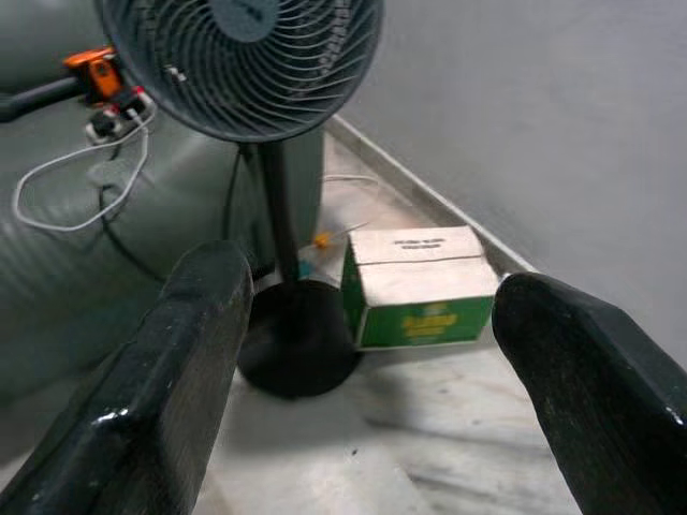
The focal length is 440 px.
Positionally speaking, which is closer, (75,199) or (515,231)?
(75,199)

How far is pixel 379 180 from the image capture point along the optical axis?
4.214 ft

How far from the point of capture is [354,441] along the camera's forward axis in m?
0.81

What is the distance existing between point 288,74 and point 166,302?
15.36 inches

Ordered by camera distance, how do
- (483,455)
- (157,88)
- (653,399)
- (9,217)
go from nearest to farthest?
(653,399) < (157,88) < (9,217) < (483,455)

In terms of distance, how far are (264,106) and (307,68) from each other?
0.06 metres

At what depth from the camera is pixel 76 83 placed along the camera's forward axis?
0.81m

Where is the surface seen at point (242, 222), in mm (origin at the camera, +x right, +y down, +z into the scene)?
(-186, -63, 766)

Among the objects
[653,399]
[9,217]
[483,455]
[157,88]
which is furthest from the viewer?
[483,455]

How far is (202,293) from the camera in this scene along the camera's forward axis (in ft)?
0.24

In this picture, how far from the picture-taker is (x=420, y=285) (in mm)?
832

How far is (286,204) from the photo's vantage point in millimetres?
675

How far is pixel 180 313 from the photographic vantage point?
0.222 feet

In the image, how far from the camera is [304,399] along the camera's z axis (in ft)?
2.81

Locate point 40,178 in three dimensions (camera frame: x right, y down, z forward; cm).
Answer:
(-44.2, -11.5, 62.0)

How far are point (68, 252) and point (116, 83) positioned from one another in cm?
36.5

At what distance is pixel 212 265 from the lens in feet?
0.28

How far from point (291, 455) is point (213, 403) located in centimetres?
79.3

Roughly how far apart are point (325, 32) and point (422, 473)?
28.42 inches

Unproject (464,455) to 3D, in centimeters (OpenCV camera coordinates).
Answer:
(21.5, 36.3, 79.7)

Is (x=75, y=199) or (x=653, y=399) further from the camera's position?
(x=75, y=199)

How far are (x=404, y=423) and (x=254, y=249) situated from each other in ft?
1.52

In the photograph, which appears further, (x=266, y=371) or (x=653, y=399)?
(x=266, y=371)
